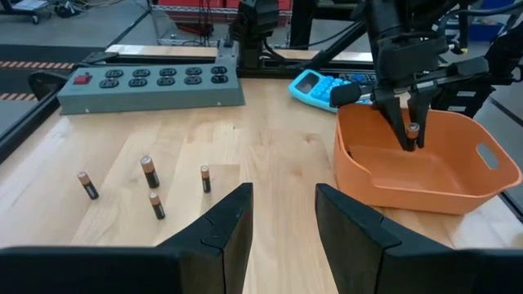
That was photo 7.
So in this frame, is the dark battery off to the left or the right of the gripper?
left

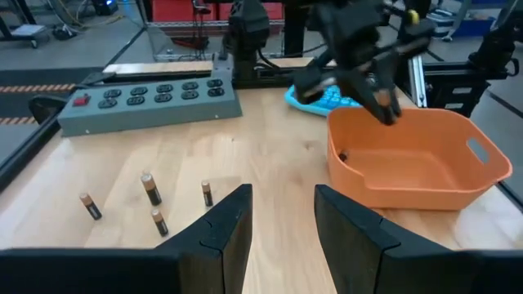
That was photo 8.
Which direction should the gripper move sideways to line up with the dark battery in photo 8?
left

